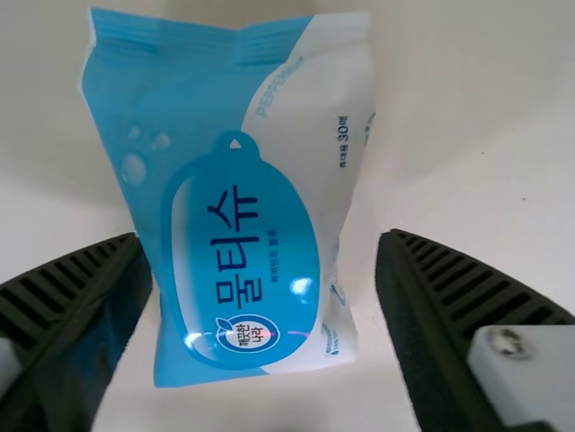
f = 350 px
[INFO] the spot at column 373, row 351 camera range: 195mm
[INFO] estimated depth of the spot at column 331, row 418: 213mm
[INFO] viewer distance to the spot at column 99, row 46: 96mm
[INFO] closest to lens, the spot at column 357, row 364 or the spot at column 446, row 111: The spot at column 446, row 111
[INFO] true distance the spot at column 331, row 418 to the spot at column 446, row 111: 186mm
